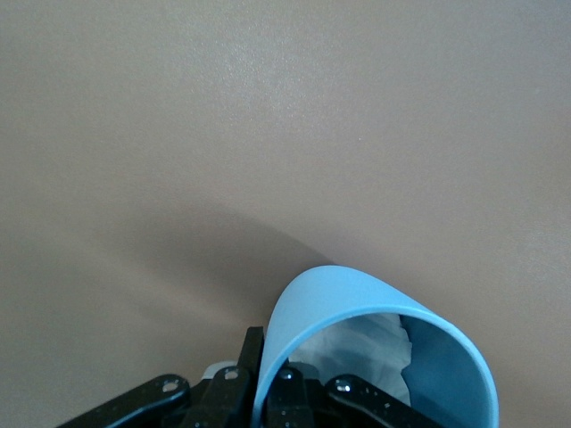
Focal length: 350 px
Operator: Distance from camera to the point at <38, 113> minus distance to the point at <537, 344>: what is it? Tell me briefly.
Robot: I'd say -3.0 centimetres.
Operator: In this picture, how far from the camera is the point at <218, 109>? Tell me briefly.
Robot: 19.7 centimetres from the camera.
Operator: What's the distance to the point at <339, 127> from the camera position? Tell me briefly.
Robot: It's roughly 20.1 centimetres from the lens.
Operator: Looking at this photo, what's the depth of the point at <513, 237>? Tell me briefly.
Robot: 21.3 centimetres, roughly.
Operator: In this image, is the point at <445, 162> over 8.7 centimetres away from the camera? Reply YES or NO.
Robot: YES
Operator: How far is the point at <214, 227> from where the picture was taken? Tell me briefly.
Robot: About 20.8 centimetres from the camera.
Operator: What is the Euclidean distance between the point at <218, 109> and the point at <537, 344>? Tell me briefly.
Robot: Roughly 25.2 centimetres in a straight line.
